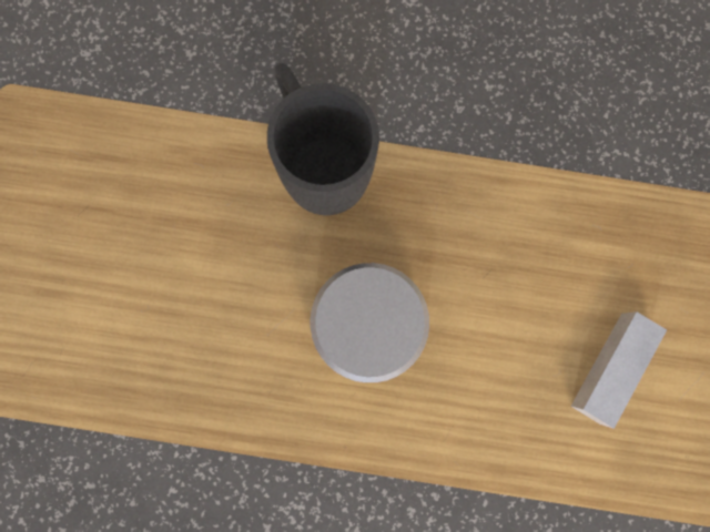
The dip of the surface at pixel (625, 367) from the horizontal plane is 0°.
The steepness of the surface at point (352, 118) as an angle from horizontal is 89°.
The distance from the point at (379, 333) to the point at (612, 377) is 6.8 in.
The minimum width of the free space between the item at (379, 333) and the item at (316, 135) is 1.7 in.
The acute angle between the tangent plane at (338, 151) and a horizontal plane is 0°.
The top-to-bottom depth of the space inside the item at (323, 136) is 3.2 in.
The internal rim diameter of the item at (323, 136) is 2.5 in.
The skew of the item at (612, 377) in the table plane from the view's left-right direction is 58°.
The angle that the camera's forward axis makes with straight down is 8°.
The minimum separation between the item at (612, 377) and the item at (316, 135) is 8.5 in.
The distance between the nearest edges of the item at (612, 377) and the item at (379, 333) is 4.8 in.
